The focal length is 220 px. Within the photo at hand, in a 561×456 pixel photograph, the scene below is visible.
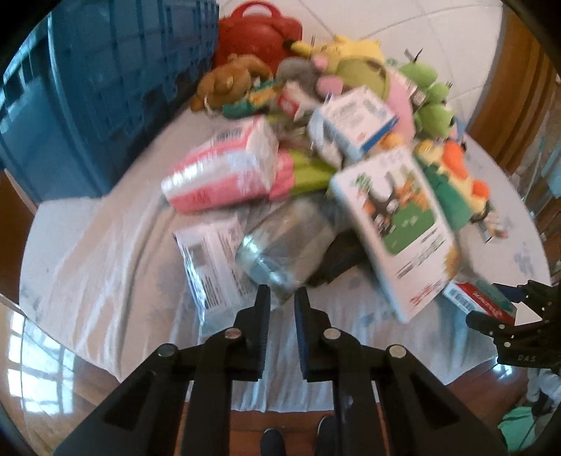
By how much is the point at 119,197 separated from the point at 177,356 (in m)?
0.283

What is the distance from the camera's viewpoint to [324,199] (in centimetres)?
25.4

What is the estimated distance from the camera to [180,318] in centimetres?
17.0

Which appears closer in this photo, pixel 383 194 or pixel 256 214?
pixel 383 194

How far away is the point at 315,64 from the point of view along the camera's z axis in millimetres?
270

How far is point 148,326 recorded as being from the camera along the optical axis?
0.161 meters

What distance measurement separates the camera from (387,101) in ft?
0.819

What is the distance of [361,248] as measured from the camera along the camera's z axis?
0.621ft

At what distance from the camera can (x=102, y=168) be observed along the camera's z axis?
0.205 m

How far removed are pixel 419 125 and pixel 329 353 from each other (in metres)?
0.538

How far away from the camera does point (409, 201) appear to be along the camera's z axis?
0.622 feet

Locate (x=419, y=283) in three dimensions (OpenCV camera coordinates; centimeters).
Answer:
(13.8, 4.6, 17.9)

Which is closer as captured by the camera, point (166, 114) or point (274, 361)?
point (274, 361)

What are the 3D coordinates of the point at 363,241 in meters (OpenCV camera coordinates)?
(0.075, 0.004, 0.186)

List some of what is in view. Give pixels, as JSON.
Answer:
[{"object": "clear bottle", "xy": [288, 246]}]

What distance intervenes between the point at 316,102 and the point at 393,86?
133mm

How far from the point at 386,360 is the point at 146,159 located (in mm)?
386

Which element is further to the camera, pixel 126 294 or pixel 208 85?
pixel 208 85
